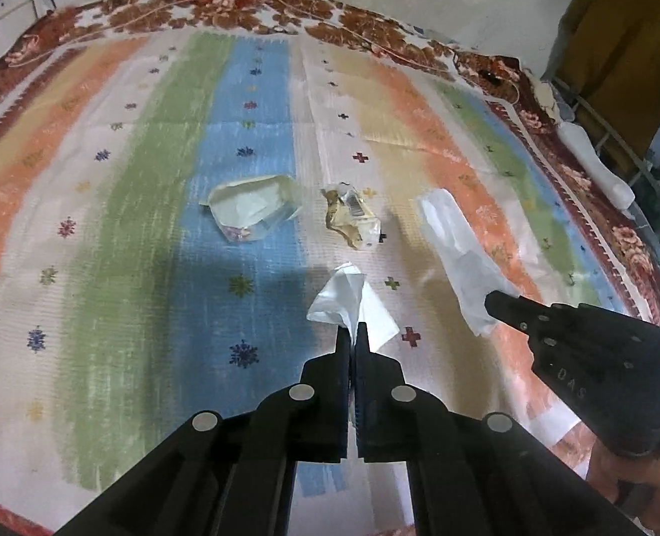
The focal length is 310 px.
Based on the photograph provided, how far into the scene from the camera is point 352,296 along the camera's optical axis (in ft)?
0.438

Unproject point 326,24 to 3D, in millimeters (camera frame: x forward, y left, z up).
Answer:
(671, 25, 690)

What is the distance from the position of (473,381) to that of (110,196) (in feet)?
1.326

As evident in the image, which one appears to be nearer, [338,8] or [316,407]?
[316,407]

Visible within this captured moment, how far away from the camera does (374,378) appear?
8.9 centimetres

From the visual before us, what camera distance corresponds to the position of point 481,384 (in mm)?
248

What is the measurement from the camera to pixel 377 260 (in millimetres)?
302

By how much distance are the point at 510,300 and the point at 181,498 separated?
0.656ft

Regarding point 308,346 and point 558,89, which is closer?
point 308,346

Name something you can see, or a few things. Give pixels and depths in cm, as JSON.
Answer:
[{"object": "small yellowish wrapper", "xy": [354, 222], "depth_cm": 29.5}, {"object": "pale crumpled plastic bag", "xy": [254, 207], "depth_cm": 26.9}, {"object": "striped bedspread", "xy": [156, 189], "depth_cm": 27.5}]

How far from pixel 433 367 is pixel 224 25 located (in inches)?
33.01

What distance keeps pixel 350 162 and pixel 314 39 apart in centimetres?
50.0

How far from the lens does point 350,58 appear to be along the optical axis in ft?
1.977

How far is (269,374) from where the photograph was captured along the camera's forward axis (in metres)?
0.214

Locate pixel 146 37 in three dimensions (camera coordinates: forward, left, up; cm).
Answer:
(46.5, 44.3, 53.0)

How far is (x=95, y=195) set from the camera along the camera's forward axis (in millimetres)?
249

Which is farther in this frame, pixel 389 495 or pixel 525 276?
pixel 525 276

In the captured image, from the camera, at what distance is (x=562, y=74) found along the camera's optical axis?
0.809 meters
